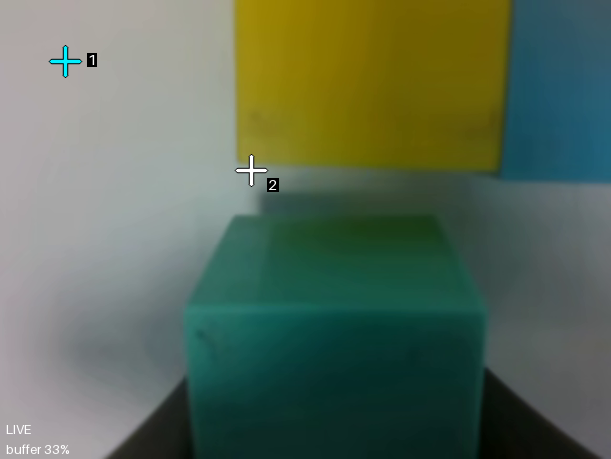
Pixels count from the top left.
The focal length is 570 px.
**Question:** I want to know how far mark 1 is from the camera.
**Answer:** 13.4 cm

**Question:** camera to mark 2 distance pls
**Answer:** 13.5 cm

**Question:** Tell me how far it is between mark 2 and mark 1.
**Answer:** 4.9 cm

